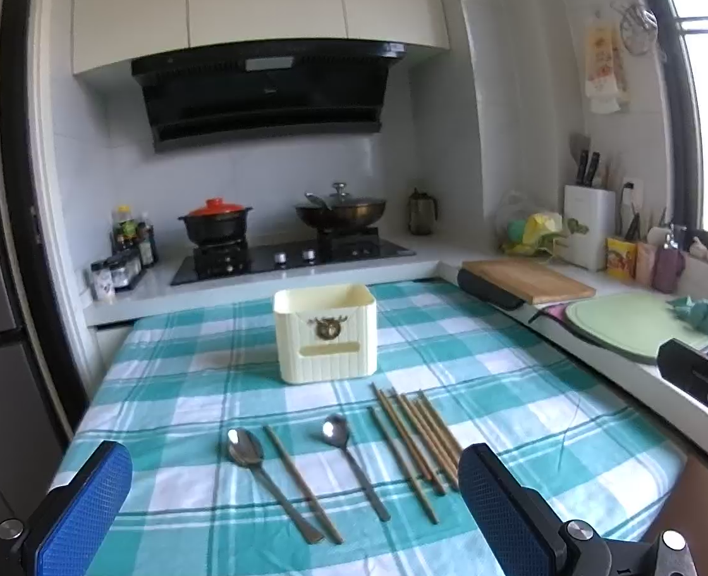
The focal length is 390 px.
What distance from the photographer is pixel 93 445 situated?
43.6 centimetres

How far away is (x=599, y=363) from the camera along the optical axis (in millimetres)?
572

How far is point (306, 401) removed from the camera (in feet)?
1.866

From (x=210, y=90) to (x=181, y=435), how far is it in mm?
1161

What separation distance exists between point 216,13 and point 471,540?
53.91 inches

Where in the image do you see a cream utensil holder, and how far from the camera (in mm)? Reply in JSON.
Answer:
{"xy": [323, 335], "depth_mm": 598}

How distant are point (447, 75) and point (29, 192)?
1.372 metres

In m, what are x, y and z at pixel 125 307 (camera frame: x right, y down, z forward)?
(-0.603, 0.039, 0.911)

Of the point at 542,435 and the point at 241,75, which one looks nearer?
the point at 542,435

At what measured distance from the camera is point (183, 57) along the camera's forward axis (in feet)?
3.163

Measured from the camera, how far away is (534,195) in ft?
3.954

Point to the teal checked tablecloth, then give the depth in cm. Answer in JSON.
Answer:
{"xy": [181, 547], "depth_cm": 29.6}

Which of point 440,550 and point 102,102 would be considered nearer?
point 440,550

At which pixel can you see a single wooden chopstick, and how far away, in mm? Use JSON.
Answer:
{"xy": [302, 486], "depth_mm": 392}

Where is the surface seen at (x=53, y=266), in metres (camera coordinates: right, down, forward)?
(-0.733, -0.078, 0.759)

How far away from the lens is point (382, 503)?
0.368 metres

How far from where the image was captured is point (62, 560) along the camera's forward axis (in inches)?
2.00

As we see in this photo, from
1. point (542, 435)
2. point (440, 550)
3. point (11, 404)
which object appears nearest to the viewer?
point (440, 550)

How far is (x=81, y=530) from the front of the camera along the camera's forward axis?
62 mm

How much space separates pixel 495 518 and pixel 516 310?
789 millimetres
